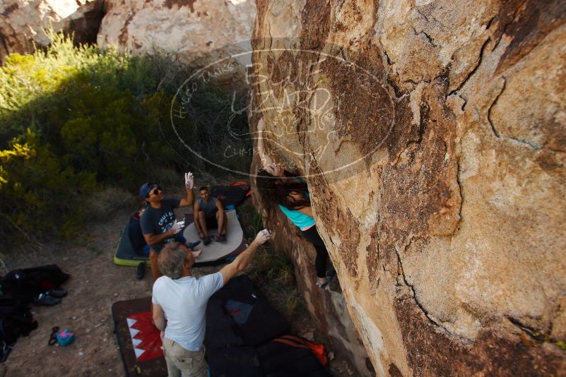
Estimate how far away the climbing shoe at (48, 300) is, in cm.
401.2
